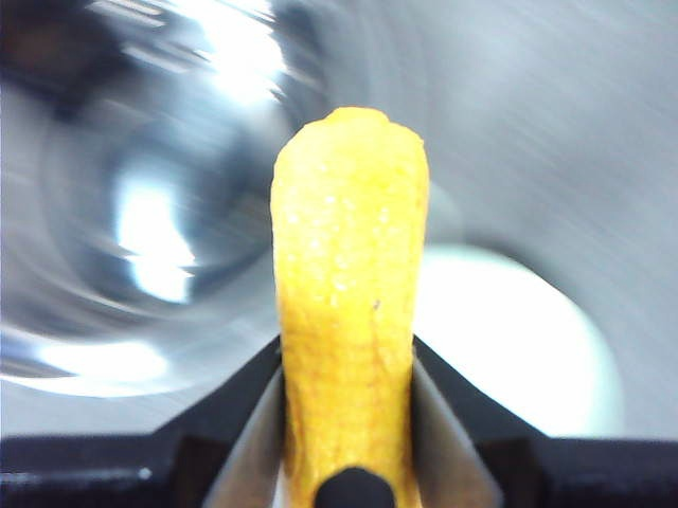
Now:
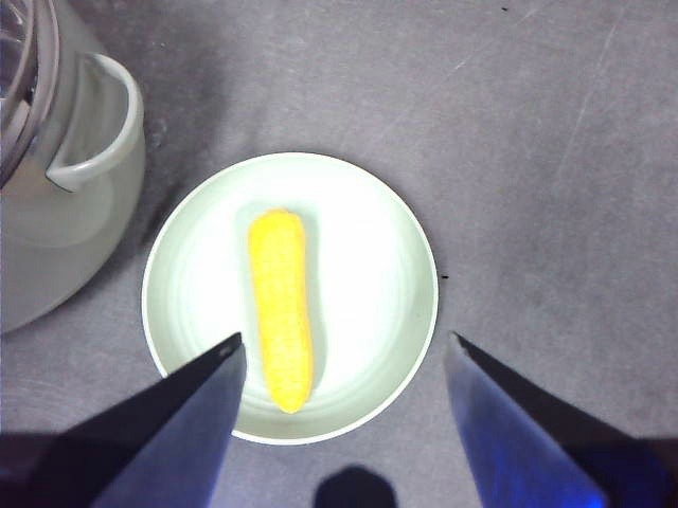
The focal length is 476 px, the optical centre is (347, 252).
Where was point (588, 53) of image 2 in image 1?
out of view
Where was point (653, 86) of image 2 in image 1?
out of view
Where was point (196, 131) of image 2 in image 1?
hidden
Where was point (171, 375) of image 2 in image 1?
on the gripper
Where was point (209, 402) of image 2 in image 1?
on the gripper
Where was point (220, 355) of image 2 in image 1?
on the gripper
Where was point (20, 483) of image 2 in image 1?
on the gripper
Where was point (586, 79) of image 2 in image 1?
out of view
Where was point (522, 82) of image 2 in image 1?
out of view
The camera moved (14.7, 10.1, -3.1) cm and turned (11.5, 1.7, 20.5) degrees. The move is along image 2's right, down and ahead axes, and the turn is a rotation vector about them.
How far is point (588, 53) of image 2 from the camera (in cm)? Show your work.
Same point in image 1: out of view, so can't triangulate
Depth ≈ 41.4 cm
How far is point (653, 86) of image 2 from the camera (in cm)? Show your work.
Same point in image 1: out of view, so can't triangulate
Depth ≈ 40.8 cm
